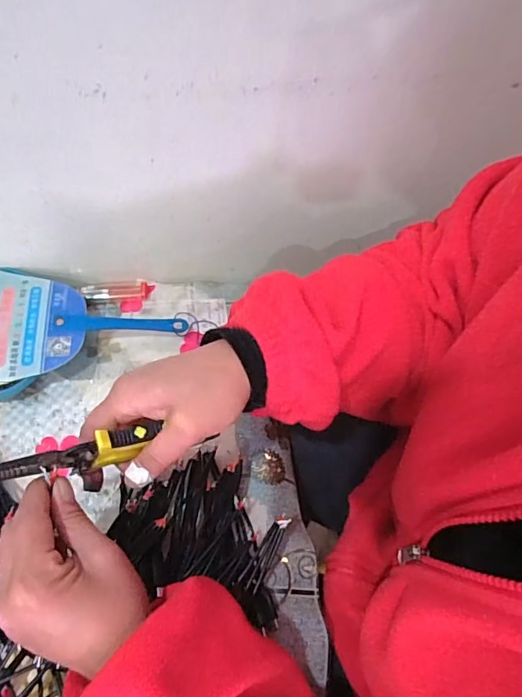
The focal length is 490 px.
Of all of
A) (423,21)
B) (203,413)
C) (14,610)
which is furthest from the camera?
(423,21)

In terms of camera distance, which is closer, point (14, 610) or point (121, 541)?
point (14, 610)

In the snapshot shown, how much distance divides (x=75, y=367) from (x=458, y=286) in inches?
12.86

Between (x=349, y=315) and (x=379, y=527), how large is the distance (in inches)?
7.30

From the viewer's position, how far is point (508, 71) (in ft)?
1.386

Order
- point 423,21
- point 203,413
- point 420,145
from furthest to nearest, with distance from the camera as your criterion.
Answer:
point 420,145, point 423,21, point 203,413

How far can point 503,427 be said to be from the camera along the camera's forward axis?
253 millimetres

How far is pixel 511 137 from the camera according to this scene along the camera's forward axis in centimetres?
45.8

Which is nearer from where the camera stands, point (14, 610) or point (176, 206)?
point (14, 610)

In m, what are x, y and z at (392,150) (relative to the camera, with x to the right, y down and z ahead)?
(0.101, -0.154, 0.452)

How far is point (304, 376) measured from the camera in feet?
1.051

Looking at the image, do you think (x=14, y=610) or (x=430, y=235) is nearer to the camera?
(x=14, y=610)

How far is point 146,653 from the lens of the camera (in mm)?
218

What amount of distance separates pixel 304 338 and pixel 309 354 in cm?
1.1

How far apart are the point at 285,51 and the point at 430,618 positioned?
14.53 inches

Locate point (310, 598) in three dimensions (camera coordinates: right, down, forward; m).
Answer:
(0.038, 0.196, 0.365)

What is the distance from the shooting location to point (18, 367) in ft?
1.360

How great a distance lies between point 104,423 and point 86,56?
25.3 centimetres

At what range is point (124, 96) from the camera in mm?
381

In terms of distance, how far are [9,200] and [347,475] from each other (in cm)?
39.7

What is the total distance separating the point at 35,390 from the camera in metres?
0.437

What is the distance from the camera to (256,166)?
44.1 centimetres

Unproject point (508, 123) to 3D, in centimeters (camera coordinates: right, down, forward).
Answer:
(18.6, -16.7, 44.9)
